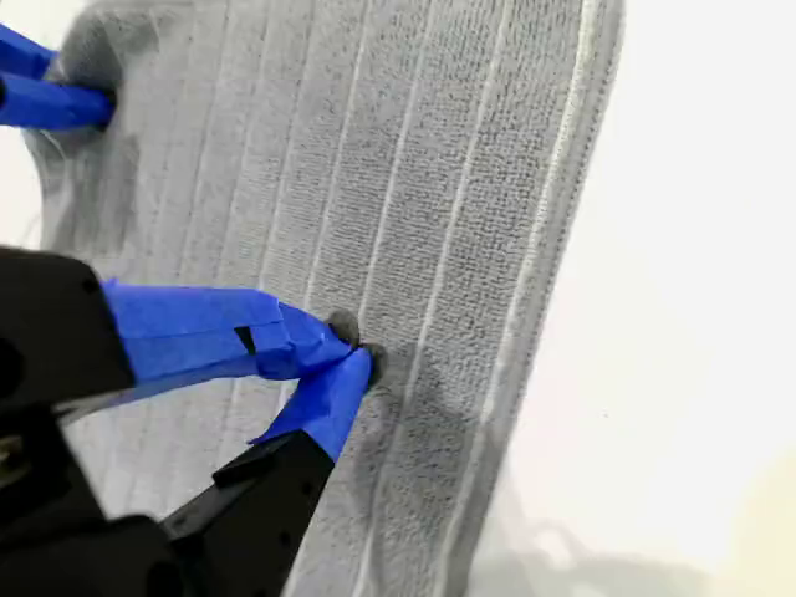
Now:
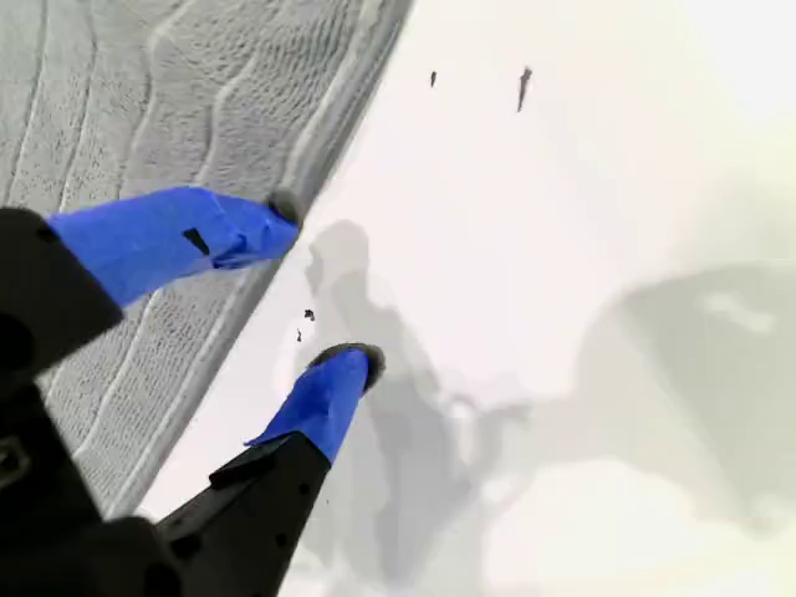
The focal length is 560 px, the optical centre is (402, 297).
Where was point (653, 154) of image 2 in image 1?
out of view
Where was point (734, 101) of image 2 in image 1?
out of view
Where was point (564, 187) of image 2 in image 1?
out of view
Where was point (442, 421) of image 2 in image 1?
out of view
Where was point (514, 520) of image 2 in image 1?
out of view
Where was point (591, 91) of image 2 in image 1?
out of view
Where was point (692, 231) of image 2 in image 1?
out of view
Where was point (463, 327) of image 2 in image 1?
out of view
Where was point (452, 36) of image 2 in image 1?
out of view
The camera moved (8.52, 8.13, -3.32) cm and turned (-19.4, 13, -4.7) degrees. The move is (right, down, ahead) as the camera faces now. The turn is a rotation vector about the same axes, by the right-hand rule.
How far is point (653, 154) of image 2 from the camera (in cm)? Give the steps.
Same point in image 1: out of view, so can't triangulate
Estimated depth ≈ 12.6 cm
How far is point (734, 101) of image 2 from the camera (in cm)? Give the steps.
Same point in image 1: out of view, so can't triangulate
Estimated depth ≈ 11.7 cm
